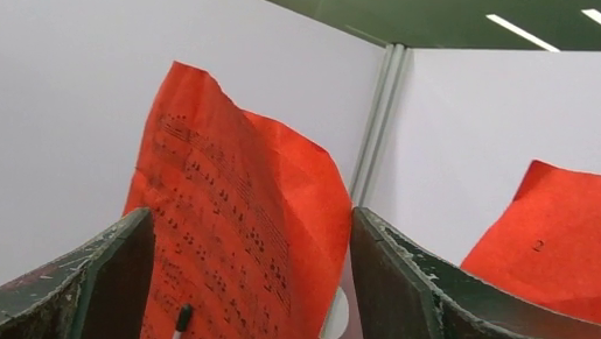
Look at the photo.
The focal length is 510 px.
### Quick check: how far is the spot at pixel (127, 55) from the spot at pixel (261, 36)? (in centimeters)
22cm

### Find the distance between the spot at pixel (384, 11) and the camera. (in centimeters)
140cm

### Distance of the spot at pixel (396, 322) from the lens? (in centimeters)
10cm

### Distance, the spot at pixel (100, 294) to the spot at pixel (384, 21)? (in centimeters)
140cm

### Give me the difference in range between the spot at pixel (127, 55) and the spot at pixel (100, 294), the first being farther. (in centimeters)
63cm

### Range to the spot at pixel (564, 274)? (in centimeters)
12cm

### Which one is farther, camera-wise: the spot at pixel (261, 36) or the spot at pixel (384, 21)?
the spot at pixel (384, 21)

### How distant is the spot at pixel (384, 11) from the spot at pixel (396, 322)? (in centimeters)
140cm

